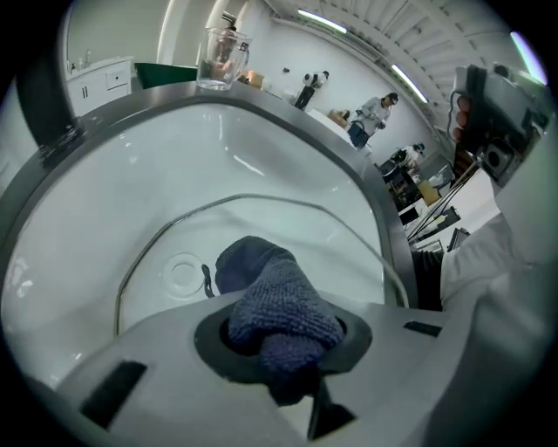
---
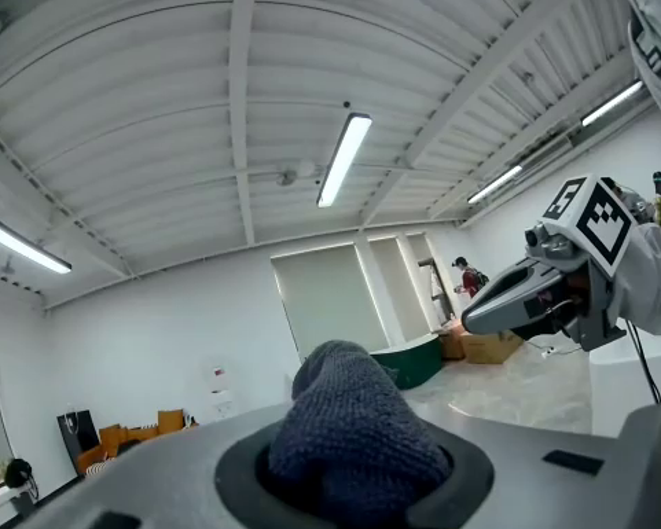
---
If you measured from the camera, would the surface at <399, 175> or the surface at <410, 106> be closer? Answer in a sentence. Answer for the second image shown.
Measured from the camera, the closer of the surface at <399, 175> and the surface at <410, 106> is the surface at <410, 106>.

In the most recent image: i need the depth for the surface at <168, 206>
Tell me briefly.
The surface at <168, 206> sits 189.6 cm from the camera.

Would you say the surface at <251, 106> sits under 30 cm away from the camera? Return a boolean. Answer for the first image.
True

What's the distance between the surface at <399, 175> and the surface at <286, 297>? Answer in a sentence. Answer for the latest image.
A straight line from the surface at <399, 175> to the surface at <286, 297> would be 232.1 cm long.

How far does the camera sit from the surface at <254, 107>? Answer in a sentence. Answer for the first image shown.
The distance between the lens and the surface at <254, 107> is 17.8 cm.

